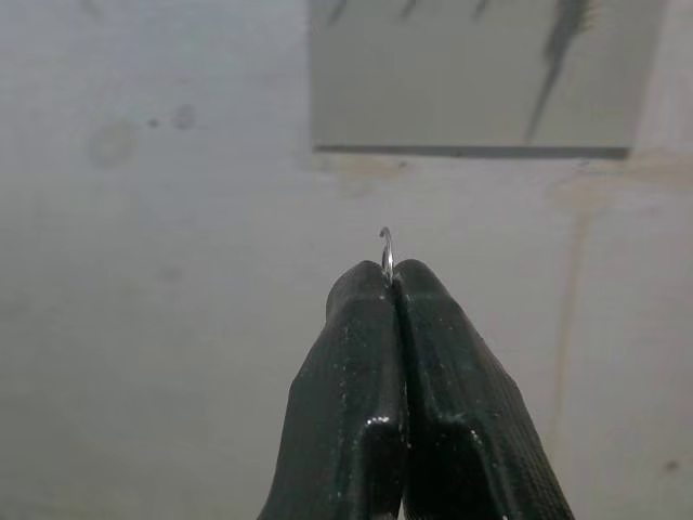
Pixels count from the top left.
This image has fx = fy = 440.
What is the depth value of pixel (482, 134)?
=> about 42.0 centimeters
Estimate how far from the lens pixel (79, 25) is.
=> about 46.1 centimeters
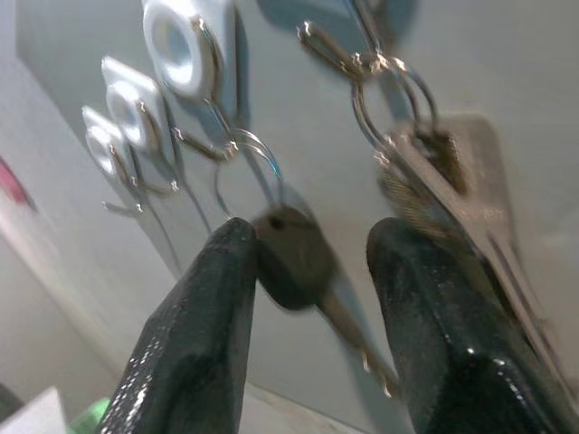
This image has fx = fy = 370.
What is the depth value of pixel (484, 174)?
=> about 7.4 centimeters
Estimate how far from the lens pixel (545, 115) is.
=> about 6.4 centimeters
